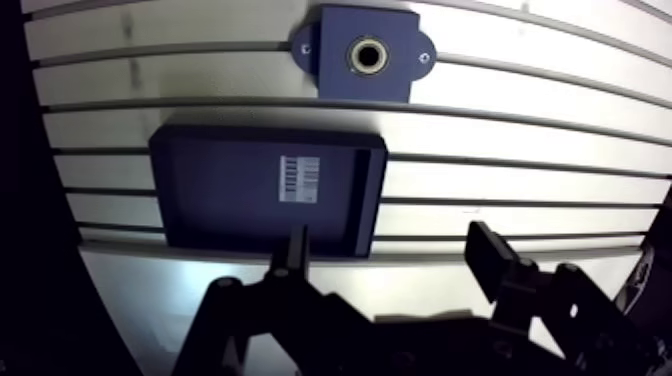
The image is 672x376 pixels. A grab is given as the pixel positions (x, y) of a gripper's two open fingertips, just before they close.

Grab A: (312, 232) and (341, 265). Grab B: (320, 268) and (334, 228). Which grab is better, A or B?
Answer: A

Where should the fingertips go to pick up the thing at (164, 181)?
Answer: [[256, 146], [258, 119]]

